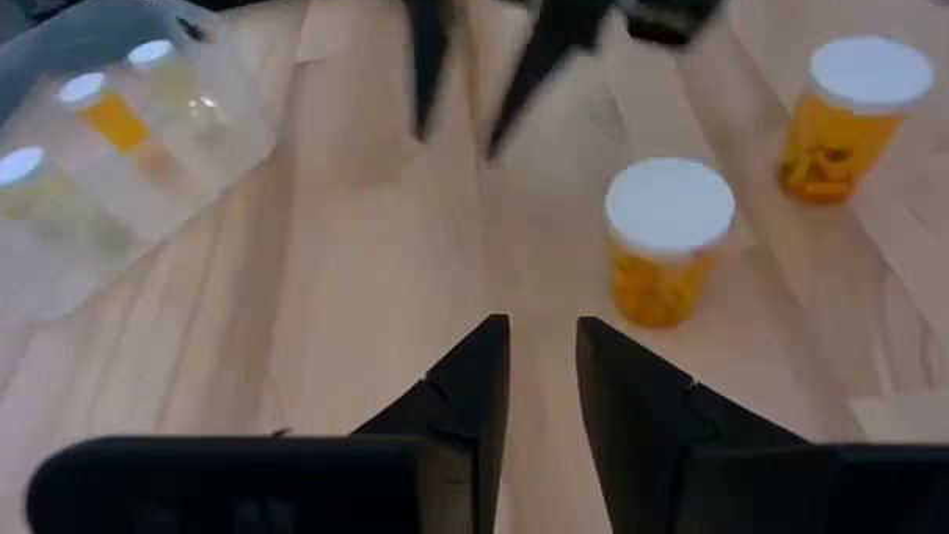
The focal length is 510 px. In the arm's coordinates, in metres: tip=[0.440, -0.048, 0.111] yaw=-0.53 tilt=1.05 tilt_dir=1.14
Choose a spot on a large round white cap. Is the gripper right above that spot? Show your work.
Large round white cap: pixel (29, 159)
Spot straight below the gripper: (579, 495)
Offset right in the image ≈ -0.268 m
Offset up in the image ≈ 0.150 m
Image right, in the arm's axes = (cos(yaw), sin(yaw)) = (cos(-0.53), sin(-0.53)) = (0.863, -0.506)
Image up, in the arm's axes = (-sin(yaw), cos(yaw)) = (0.506, 0.863)
Move = offset right × image right + offset up × image up = -0.268 × (0.863, -0.506) + 0.150 × (0.506, 0.863) = (-0.155, 0.265) m
New position = tip + move = (0.440, -0.048) + (-0.155, 0.265) = (0.285, 0.217) m
Length of the move = √((-0.155)² + 0.265²) = 0.307 m
Lined up (within 0.02 m)? 0.307 ≥ 0.02, so no
